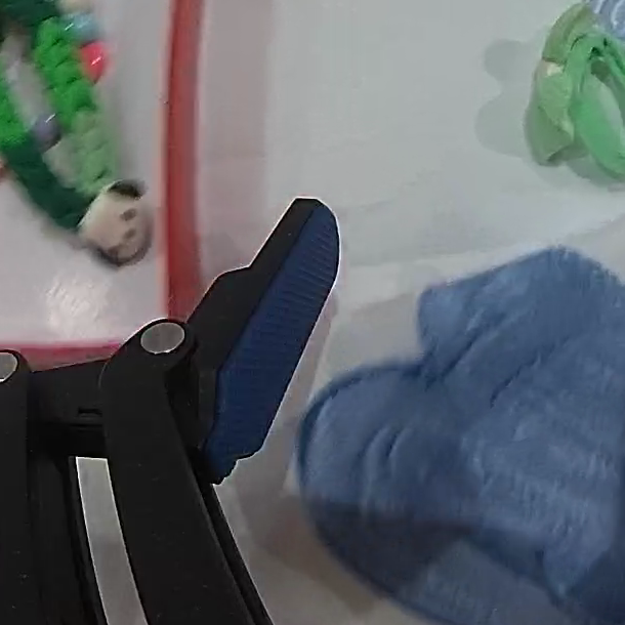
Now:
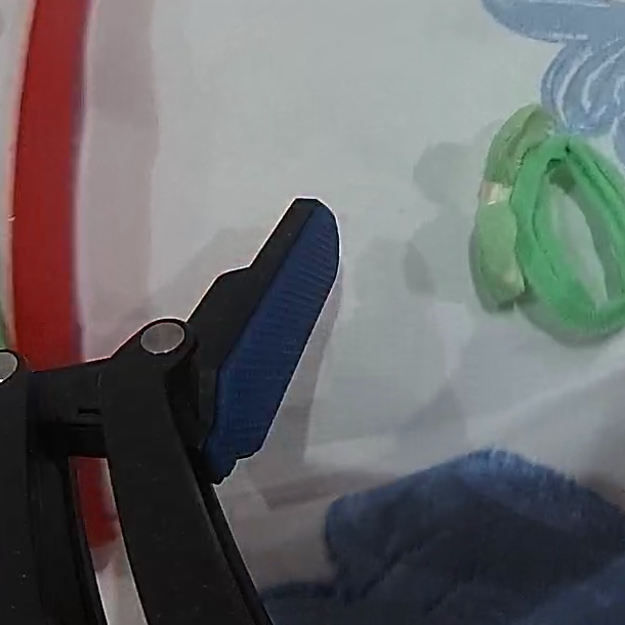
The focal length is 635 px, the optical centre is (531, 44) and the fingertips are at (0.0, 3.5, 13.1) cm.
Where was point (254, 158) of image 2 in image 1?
[356, 41]
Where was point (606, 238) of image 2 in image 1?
out of view
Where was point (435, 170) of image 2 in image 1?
[501, 59]
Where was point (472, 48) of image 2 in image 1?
out of view
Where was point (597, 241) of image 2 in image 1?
out of view
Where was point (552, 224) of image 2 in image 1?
[595, 95]
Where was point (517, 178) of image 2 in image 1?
[568, 59]
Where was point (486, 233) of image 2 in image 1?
[545, 94]
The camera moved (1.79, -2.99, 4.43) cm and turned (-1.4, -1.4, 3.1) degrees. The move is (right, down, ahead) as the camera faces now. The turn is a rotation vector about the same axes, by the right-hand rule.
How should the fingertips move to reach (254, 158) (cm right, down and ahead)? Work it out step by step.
Same point in image 1: (356, 41)
Lens distortion: too large to triangulate
Depth ≈ 13.6 cm
Right of the camera ≈ -6.4 cm
Down from the camera ≈ 2.6 cm
From the fingertips = (right, down, depth) − fingertips = (-6.4, 2.6, 13.6) − (0.0, 3.5, 13.1) = (-6.4, -0.9, 0.5) cm
Between the fingers? no
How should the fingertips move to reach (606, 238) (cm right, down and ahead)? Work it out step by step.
Same point in image 1: out of view, so can't triangulate
Depth ≈ 13.7 cm
Right of the camera = (x − centre x) × depth ÷ focal length = (606 − 531) × 13.7 ÷ 635 = 1.6 cm
Down from the camera = (y − centre y) × depth ÷ focal length = (238 − 44) × 13.7 ÷ 635 = 4.2 cm
From the fingertips = (right, down, depth) − fingertips = (1.6, 4.2, 13.7) − (0.0, 3.5, 13.1) = (1.6, 0.7, 0.6) cm
Between the fingers? yes
